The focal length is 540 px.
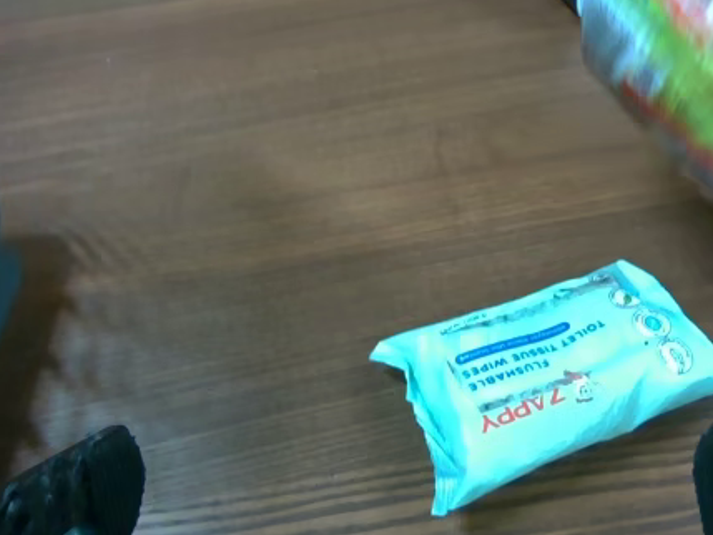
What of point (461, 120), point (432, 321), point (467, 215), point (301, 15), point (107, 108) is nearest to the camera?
point (432, 321)

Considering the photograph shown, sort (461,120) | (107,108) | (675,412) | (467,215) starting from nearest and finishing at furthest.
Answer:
1. (675,412)
2. (467,215)
3. (461,120)
4. (107,108)

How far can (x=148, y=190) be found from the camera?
367 millimetres

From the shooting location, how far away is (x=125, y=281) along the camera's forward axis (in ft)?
1.037

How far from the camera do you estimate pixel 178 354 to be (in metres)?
0.277

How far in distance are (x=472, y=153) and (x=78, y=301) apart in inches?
9.63

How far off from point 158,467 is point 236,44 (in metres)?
0.371

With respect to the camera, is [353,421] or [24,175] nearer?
[353,421]

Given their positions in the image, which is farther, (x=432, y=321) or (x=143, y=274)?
(x=143, y=274)

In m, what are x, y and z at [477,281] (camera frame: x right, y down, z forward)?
(0.063, 0.007, 0.274)

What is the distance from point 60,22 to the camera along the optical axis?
0.559m

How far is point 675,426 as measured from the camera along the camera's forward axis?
20.9cm

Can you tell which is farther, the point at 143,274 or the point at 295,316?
the point at 143,274

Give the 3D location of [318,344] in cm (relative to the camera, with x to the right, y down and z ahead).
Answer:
(-1.8, 3.8, 26.7)

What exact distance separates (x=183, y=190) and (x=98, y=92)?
168 millimetres

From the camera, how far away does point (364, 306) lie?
276mm

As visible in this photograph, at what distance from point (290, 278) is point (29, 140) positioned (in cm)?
26.3

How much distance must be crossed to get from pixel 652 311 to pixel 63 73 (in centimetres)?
49.9

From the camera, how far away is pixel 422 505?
0.686 ft

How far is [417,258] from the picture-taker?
11.45 inches

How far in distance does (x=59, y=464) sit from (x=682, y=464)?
0.213 m

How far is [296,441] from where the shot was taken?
23.6 centimetres

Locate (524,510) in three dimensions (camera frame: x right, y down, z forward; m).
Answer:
(0.065, 0.094, 0.201)
